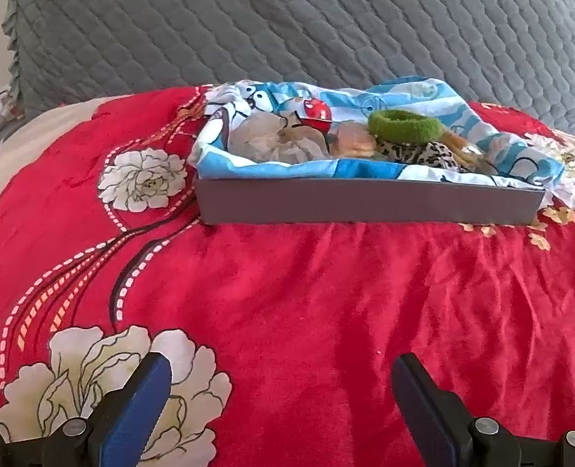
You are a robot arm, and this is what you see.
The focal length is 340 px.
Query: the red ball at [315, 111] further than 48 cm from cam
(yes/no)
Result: no
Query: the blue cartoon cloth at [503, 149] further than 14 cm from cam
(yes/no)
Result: yes
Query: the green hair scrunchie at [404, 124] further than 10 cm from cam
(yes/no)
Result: yes
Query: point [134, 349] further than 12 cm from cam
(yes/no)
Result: yes
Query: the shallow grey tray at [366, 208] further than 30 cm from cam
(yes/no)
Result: no
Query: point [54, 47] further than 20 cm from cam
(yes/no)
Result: yes
